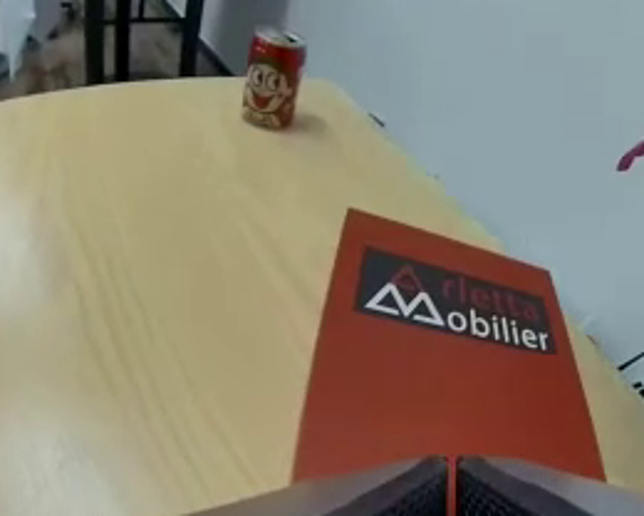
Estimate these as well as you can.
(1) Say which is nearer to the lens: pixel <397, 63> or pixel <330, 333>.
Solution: Pixel <330, 333>.
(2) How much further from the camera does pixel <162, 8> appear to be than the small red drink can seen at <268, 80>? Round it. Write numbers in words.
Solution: Two hundred twenty-one centimetres.
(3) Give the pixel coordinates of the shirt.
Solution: Not in this picture.
